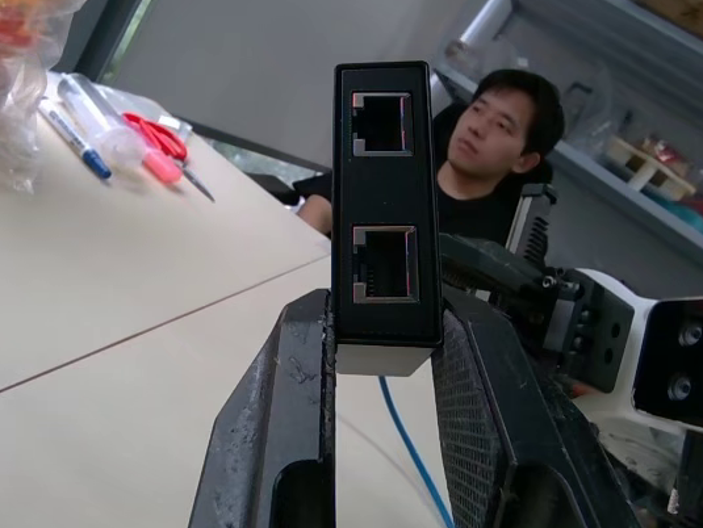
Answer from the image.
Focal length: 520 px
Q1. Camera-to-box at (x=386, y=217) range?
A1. roughly 9.7 cm

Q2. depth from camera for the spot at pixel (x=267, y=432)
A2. roughly 6.2 cm

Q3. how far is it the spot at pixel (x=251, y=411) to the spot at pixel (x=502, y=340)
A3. roughly 3.8 cm

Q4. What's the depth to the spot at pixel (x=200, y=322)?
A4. roughly 34.3 cm

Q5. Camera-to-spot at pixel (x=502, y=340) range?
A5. roughly 7.7 cm

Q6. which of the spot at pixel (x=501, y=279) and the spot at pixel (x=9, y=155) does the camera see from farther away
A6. the spot at pixel (x=9, y=155)

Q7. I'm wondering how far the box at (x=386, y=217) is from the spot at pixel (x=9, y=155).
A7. roughly 35.9 cm

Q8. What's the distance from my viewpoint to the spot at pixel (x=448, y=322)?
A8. roughly 8.7 cm

